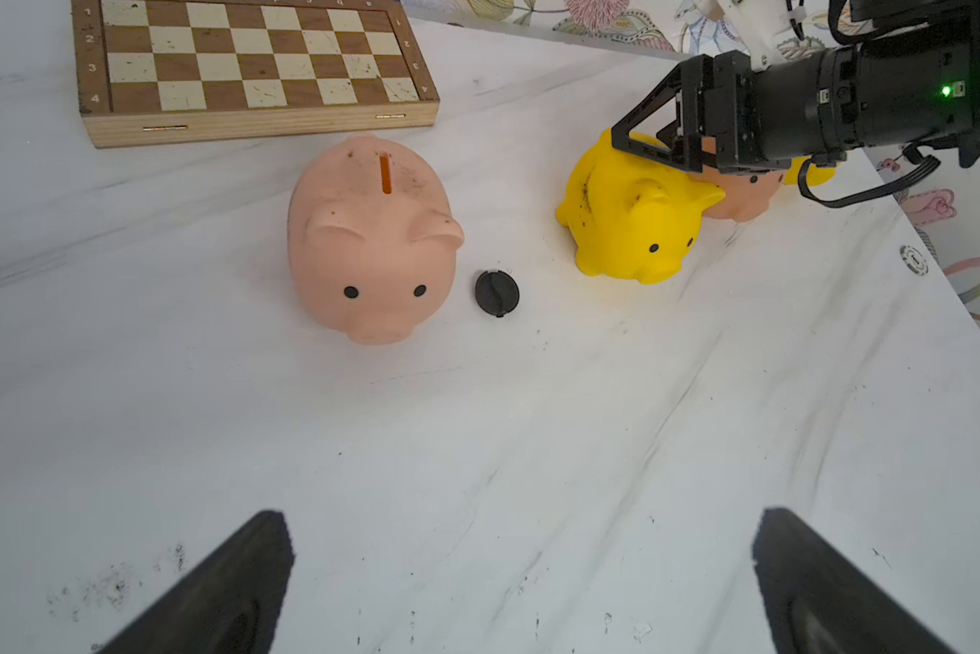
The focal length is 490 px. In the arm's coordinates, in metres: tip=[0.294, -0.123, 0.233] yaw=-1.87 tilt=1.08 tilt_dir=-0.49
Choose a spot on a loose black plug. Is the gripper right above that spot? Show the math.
Loose black plug: at (497, 294)
Going straight down, the gripper lands at: (387, 581)
Gap right in the image ≈ 0.054 m
Gap up in the image ≈ 0.177 m
Image right, in the arm's axes = (cos(yaw), sin(yaw)) = (cos(-1.87), sin(-1.87)) = (-0.295, -0.956)
Image up, in the arm's axes = (-sin(yaw), cos(yaw)) = (0.956, -0.295)
Move = gap right * image right + gap up * image up = 0.054 * (-0.295, -0.956) + 0.177 * (0.956, -0.295) = (0.153, -0.104) m
New position = tip + move = (0.294, -0.123) + (0.153, -0.104) = (0.447, -0.227) m
Distance to move = sqrt(0.153^2 + (-0.104)^2) = 0.185 m
Lined up (within 0.02 m)? 0.185 >= 0.02, so no
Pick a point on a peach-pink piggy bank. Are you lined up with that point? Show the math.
Peach-pink piggy bank: at (370, 239)
Going straight down, the gripper lands at: (387, 581)
Gap right in the image ≈ -0.041 m
Gap up in the image ≈ 0.138 m
Image right, in the arm's axes = (cos(yaw), sin(yaw)) = (cos(-1.87), sin(-1.87)) = (-0.295, -0.956)
Image up, in the arm's axes = (-sin(yaw), cos(yaw)) = (0.956, -0.295)
Move = gap right * image right + gap up * image up = -0.041 * (-0.295, -0.956) + 0.138 * (0.956, -0.295) = (0.144, -0.002) m
New position = tip + move = (0.294, -0.123) + (0.144, -0.002) = (0.438, -0.125) m
Distance to move = sqrt(0.144^2 + (-0.002)^2) = 0.144 m
Lined up (within 0.02 m)? 0.144 >= 0.02, so no
